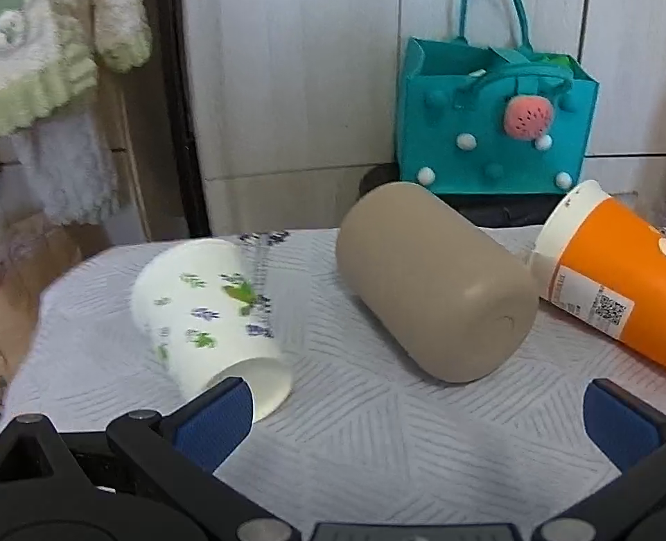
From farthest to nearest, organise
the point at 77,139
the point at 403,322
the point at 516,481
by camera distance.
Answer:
the point at 77,139 → the point at 403,322 → the point at 516,481

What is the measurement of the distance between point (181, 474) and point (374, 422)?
0.610 ft

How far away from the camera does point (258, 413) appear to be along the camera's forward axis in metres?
0.25

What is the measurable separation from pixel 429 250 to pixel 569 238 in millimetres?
87

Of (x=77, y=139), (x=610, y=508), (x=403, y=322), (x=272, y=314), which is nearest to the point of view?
(x=610, y=508)

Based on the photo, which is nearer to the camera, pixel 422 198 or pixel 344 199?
pixel 422 198

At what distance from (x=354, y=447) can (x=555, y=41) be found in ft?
2.81

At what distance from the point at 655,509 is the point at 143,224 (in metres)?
1.11

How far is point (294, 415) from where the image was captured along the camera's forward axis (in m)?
0.26

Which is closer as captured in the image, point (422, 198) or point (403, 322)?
point (403, 322)

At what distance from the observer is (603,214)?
10.61 inches

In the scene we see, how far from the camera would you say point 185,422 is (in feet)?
0.36

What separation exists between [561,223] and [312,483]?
0.641 feet

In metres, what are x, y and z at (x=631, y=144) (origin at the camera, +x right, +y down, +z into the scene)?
(0.635, -0.274, 0.957)

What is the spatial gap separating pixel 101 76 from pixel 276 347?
69.2cm

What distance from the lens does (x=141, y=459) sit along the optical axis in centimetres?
8.1

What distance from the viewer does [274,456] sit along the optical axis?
239 millimetres

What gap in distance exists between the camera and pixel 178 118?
83.5 cm

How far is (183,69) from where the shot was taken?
0.81 metres

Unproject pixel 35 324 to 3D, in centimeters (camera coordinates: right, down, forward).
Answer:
(-53.6, 9.5, 81.2)

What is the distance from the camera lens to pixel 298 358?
0.950 feet

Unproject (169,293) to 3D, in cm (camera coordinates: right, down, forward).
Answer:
(-8.2, 1.2, 25.0)

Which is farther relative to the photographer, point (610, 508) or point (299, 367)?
point (299, 367)
